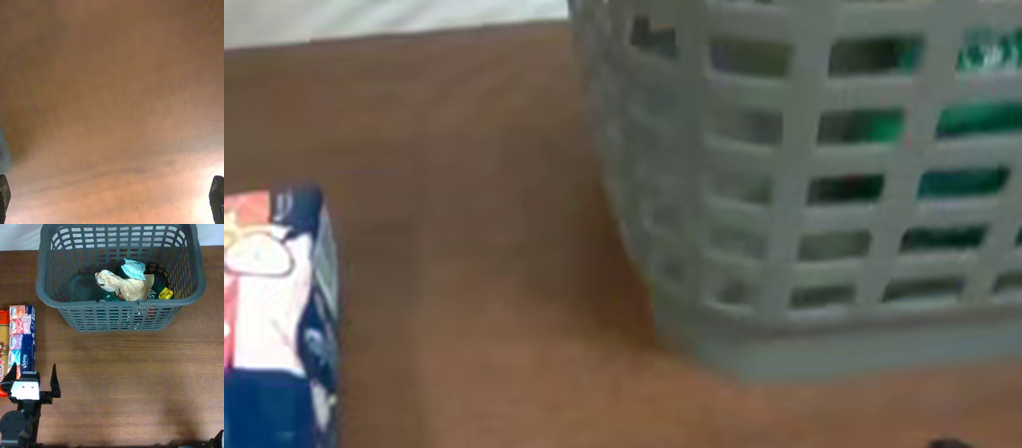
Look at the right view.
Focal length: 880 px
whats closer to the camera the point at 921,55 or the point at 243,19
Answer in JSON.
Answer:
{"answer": "point at 921,55"}
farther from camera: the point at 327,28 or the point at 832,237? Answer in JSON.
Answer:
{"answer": "point at 327,28"}
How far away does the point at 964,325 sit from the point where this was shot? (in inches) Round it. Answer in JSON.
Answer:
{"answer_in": 13}
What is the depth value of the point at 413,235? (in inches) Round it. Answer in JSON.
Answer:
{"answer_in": 16}
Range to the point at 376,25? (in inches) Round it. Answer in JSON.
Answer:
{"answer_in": 23}
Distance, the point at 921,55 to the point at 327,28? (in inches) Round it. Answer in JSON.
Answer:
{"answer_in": 18}
